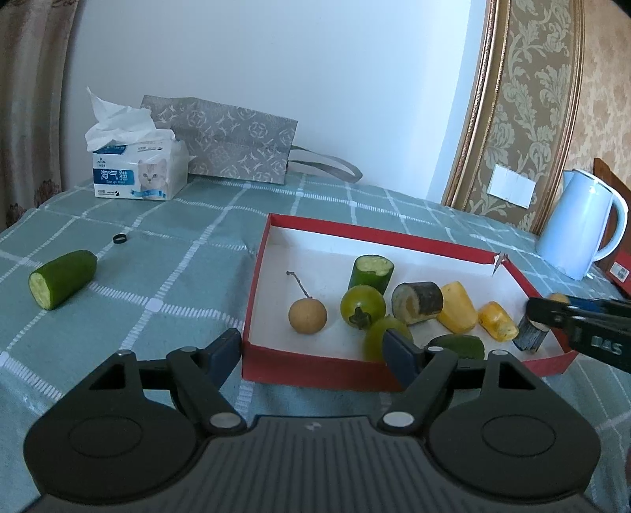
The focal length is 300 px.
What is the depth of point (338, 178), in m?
0.624
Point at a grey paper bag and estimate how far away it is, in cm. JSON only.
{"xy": [231, 141], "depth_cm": 46.6}
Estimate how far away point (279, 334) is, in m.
0.207
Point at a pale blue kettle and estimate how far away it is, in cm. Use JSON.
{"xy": [557, 243], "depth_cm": 49.5}
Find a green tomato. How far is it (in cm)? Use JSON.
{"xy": [362, 305], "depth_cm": 20.9}
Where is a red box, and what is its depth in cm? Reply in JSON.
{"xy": [320, 251], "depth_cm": 32.4}
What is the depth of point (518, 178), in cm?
68.9
